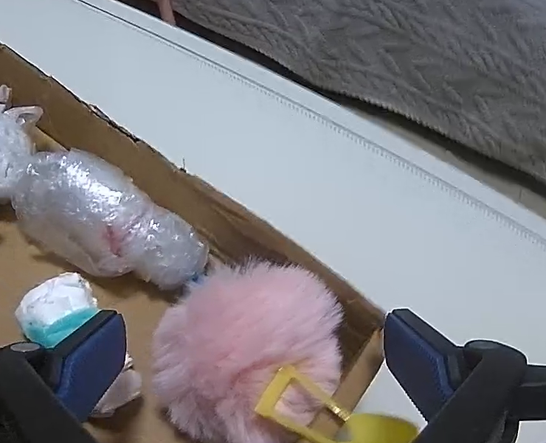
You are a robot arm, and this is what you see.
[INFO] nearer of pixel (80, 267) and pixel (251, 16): Pixel (80, 267)
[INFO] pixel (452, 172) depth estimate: 12.8 inches
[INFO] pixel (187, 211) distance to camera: 8.8 inches
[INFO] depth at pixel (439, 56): 37.1 inches
